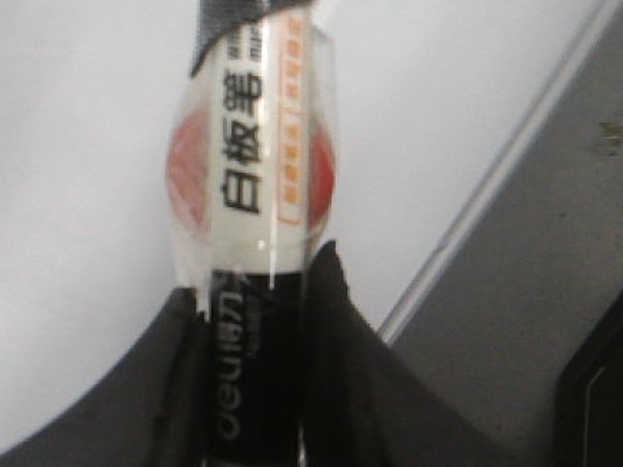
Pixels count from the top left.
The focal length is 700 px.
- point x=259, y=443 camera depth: 11.4 centimetres
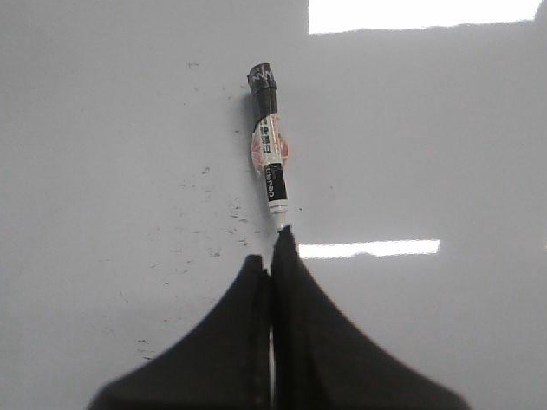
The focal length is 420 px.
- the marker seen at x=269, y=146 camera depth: 32.0 centimetres
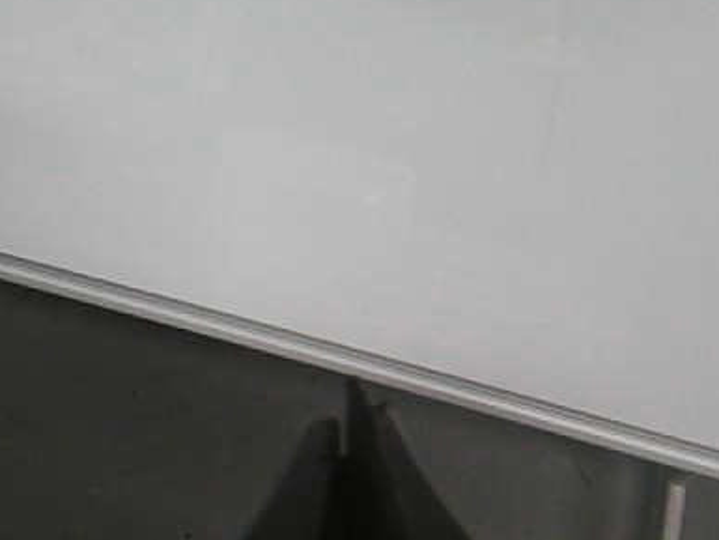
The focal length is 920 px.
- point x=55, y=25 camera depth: 41.1 centimetres
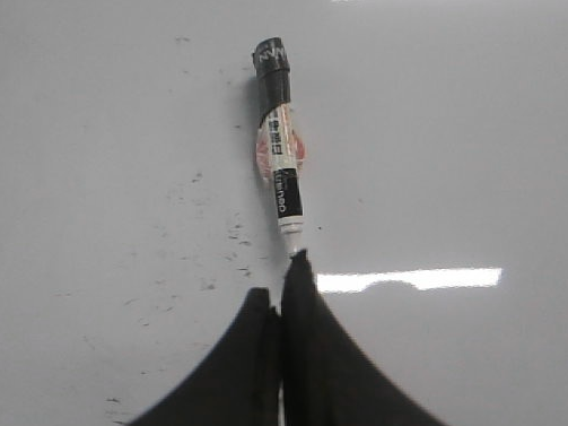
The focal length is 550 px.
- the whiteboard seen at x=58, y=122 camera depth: 34.6 centimetres
